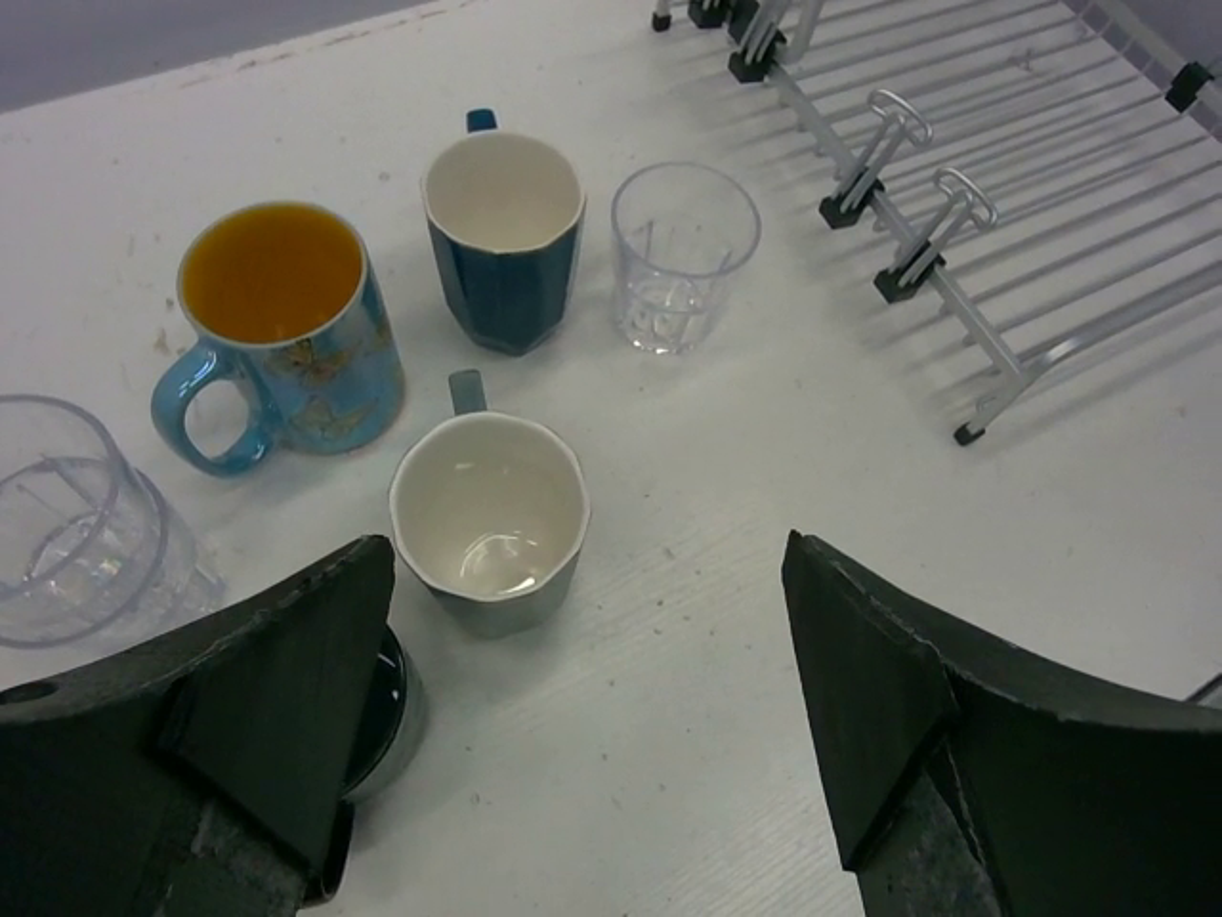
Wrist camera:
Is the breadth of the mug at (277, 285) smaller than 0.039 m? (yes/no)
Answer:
No
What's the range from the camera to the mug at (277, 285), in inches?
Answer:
15 in
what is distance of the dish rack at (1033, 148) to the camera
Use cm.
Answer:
59 cm
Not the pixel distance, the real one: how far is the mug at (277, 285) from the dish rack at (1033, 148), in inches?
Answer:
22 in
